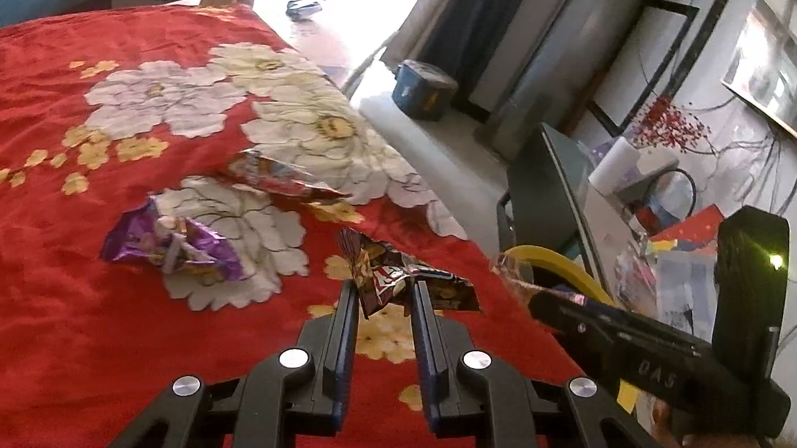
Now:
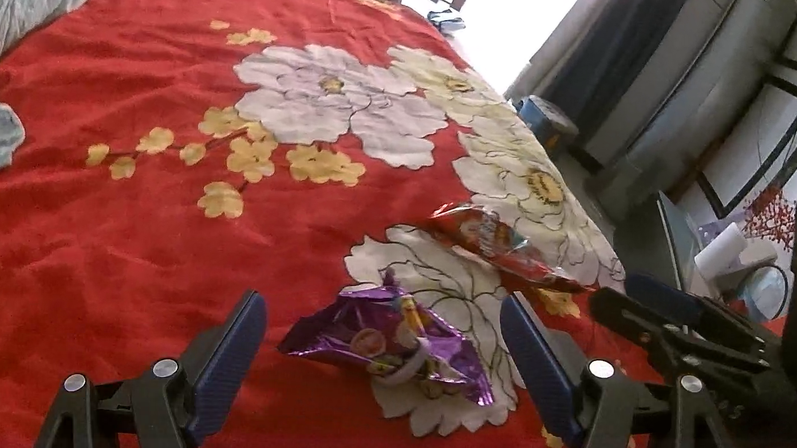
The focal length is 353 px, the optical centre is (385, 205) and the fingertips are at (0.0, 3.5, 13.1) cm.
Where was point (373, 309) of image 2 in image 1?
[143, 218]
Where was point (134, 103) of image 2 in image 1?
[21, 138]
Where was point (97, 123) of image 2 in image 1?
out of view
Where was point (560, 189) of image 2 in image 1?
[352, 127]
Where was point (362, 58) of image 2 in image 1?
[185, 62]
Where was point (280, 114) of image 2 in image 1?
[114, 121]
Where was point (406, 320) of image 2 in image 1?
[174, 228]
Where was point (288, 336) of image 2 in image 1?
[104, 248]
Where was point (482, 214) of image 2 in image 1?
[246, 154]
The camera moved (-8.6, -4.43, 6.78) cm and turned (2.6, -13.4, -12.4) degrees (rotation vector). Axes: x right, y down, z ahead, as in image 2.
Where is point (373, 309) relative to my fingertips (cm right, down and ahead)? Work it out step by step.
Same point in image 1: (143, 218)
Lens distortion: too large to triangulate
Estimated depth ~ 11.5 cm
Right of the camera = (x - centre x) * depth / focal length = (373 - 385) * 11.5 / 353 = -0.4 cm
Down from the camera = (y - centre y) * depth / focal length = (309 - 205) * 11.5 / 353 = 3.4 cm
Offset = (right, down, depth) - fingertips = (-0.4, 3.4, 11.5) - (0.0, 3.5, 13.1) = (-0.4, -0.1, -1.6) cm
Would the fingertips close on that exact spot? yes
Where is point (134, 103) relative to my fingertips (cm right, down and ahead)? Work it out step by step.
Same point in image 1: (21, 138)
Lens distortion: too large to triangulate
Estimated depth ~ 16.3 cm
Right of the camera ~ -14.8 cm
Down from the camera ~ -6.0 cm
Offset = (right, down, depth) - fingertips = (-14.8, -6.0, 16.3) - (0.0, 3.5, 13.1) = (-14.8, -9.5, 3.2) cm
Would the fingertips close on that exact spot? no
